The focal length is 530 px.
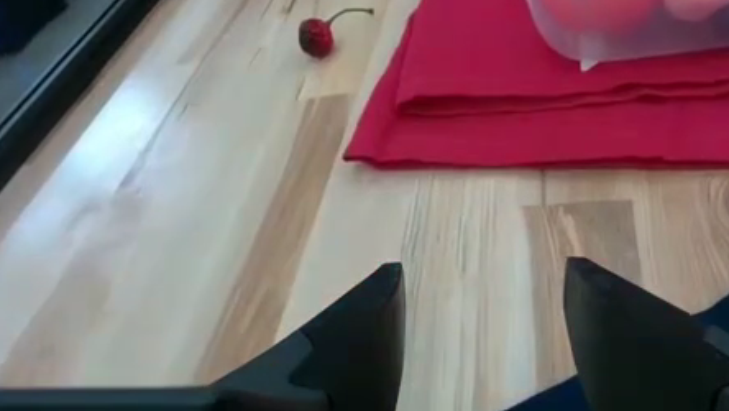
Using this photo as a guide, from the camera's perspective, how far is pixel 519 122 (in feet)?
0.744

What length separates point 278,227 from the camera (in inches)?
9.61

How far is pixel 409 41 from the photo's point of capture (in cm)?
28.2

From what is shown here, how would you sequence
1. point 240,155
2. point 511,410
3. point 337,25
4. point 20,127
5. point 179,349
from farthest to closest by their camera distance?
point 20,127 → point 337,25 → point 240,155 → point 179,349 → point 511,410

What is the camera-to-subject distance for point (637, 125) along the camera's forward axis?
0.202 meters

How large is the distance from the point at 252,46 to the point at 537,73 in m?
0.205

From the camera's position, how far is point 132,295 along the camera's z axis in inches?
9.89

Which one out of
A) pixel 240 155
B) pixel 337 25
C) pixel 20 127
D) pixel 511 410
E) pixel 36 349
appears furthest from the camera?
pixel 20 127

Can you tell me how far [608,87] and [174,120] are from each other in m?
0.249

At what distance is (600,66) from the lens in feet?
0.742

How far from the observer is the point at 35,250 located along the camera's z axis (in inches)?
11.81

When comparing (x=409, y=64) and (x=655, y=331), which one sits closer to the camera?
(x=655, y=331)

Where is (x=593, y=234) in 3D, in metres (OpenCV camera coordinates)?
(0.083, 0.010, 0.184)

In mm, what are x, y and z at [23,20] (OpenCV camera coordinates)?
(-1733, -952, 2924)

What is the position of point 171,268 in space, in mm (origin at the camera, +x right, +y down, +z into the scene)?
(-86, 28, 253)

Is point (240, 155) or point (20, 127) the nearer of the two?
point (240, 155)

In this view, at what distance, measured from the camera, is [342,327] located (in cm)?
7.7

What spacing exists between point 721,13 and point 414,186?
0.142 meters

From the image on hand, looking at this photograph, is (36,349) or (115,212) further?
(115,212)

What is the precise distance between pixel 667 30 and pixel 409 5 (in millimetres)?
167

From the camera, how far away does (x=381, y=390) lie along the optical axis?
3.27 inches

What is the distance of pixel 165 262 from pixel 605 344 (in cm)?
21.7

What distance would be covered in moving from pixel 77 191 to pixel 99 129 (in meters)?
0.058
